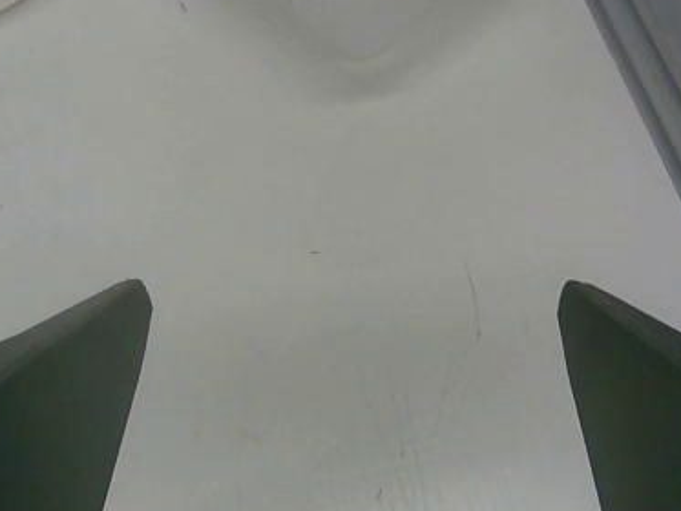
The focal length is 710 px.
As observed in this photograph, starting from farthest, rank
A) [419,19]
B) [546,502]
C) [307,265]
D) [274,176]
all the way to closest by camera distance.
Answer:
[419,19], [274,176], [307,265], [546,502]

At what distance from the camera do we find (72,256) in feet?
1.456

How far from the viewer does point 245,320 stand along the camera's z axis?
1.353 ft

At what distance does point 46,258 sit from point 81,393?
35.7 centimetres

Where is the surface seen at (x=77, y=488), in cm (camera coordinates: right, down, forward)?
(-4.2, 3.7, 11.7)

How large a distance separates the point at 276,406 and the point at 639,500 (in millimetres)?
294

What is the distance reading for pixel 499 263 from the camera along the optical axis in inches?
16.18

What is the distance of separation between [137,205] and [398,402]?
208 millimetres

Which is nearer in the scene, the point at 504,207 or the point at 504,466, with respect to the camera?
the point at 504,466

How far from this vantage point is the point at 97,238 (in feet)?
1.470

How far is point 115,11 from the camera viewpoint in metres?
0.540

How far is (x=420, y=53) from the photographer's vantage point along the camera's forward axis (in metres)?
0.487

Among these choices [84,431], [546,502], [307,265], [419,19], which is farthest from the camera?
[419,19]

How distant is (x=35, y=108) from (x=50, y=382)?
0.451 metres

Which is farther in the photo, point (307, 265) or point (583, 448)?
point (307, 265)

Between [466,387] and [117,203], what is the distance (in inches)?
9.69

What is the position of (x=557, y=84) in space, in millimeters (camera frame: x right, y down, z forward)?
(144, -113, 463)

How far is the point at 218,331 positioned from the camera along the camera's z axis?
41.1cm

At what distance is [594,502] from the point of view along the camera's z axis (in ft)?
1.155

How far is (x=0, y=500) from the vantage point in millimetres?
93

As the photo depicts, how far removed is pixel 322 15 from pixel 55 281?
0.758 ft

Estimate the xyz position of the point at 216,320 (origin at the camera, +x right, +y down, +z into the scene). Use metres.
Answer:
(-0.071, 0.037, 0.414)

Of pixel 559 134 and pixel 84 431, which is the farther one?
pixel 559 134
